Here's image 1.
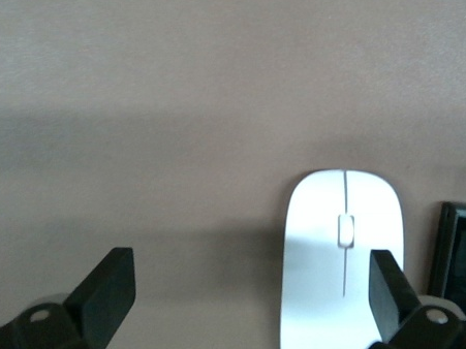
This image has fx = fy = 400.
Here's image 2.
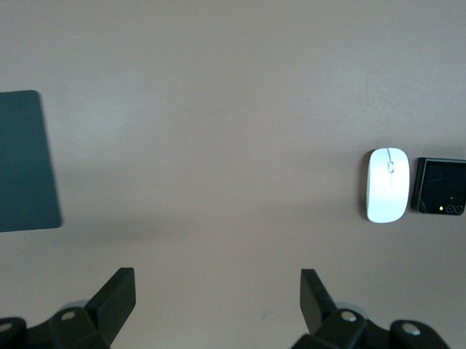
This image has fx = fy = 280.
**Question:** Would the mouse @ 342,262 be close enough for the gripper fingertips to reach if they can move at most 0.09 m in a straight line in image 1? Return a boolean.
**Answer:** True

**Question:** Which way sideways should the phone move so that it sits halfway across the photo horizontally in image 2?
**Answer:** Left.

